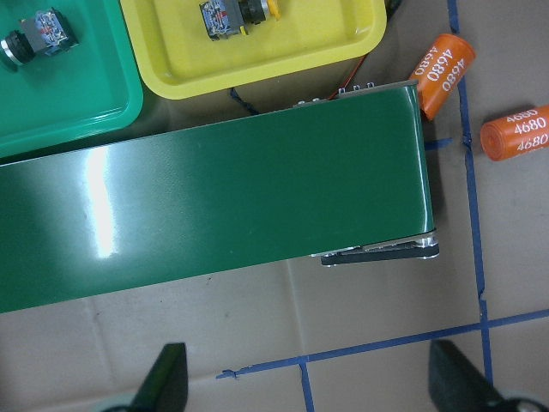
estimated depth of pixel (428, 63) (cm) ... 42.0
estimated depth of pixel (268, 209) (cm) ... 40.2
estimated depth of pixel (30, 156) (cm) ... 44.6
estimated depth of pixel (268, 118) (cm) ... 38.5
